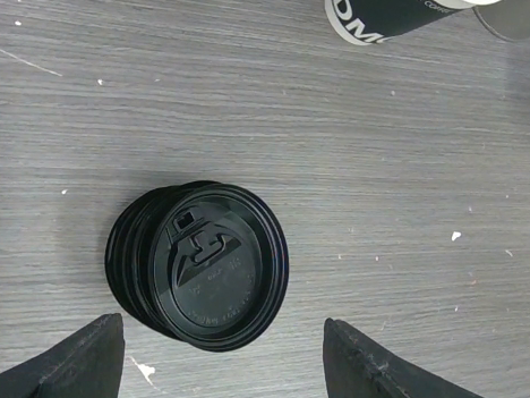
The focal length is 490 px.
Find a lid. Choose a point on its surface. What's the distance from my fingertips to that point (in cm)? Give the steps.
Where the fingertips would meet: at (221, 325), depth ≈ 14.9 cm
Lid: at (218, 257), depth ≈ 28.2 cm
Ahead = object depth - fingertip depth = 28.2 - 14.9 = 13.3 cm
Right of the fingertips ≈ -0.4 cm
Down from the fingertips ≈ -2.3 cm
Straight-line distance = sqrt(ahead^2 + right^2 + down^2) = sqrt(13.3^2 + (-0.4)^2 + (-2.3)^2) = 13.5 cm
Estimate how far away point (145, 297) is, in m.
0.263
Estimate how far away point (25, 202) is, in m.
0.297
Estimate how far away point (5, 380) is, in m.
0.093
